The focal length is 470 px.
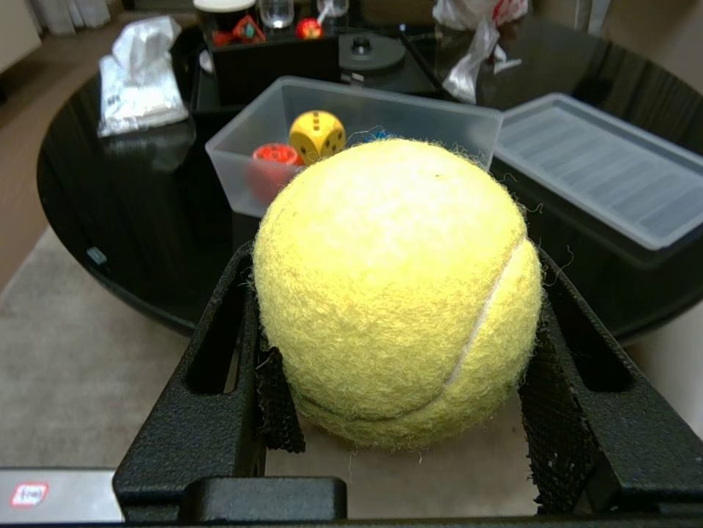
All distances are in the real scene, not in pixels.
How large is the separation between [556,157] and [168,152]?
46.4cm

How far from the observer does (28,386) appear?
0.808 meters

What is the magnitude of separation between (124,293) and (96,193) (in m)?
0.166

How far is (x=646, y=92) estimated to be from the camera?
690mm

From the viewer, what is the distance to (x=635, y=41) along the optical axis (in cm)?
133.7

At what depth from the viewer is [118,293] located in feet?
1.373

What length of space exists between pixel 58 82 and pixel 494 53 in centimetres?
161.6

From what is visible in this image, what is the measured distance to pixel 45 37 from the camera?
1.984 m

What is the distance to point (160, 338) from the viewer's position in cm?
88.4

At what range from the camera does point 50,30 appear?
78.95 inches

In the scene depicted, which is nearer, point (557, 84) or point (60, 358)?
point (557, 84)

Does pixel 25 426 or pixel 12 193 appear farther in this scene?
pixel 12 193

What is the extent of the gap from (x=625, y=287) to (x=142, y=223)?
0.464m

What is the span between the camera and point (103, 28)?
2.061m

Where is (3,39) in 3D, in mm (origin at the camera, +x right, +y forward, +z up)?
(-1111, 1484, 714)

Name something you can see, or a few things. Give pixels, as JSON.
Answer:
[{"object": "ball", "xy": [395, 293]}]

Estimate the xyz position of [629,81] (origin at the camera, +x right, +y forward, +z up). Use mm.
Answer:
(411, 716, 272)

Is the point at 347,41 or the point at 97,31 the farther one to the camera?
the point at 97,31
